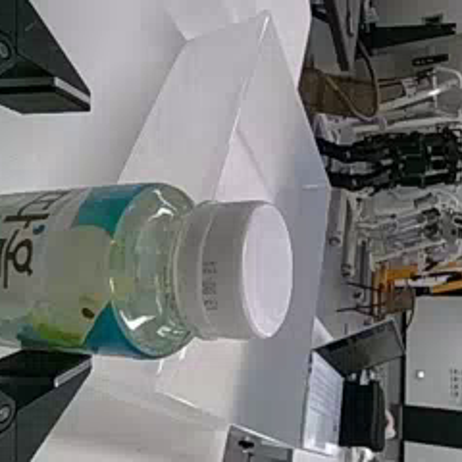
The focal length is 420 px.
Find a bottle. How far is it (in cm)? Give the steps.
Location: (114, 270)
Edge pixels: (110, 187), (110, 353)
Apparent size = 353 - 187 = 166 px
Real size: about 4.7 cm
Depth = focal length * real size / apparent size = 420 * 4.7 / 166 = 11.9 cm
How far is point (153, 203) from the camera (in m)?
0.117
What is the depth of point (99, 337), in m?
0.115
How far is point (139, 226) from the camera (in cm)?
11.2
